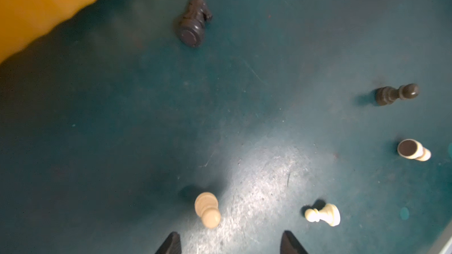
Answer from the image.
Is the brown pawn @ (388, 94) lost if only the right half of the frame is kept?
No
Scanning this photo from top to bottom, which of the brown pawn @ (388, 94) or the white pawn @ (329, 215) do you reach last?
The white pawn
